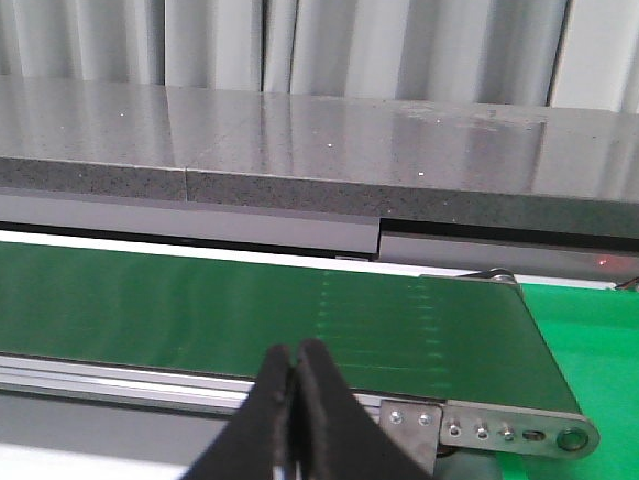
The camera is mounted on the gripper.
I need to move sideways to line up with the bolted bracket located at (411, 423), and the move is 6 cm right.
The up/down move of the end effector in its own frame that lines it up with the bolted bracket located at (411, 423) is 13 cm down.
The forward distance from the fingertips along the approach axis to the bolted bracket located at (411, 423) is 15 cm.
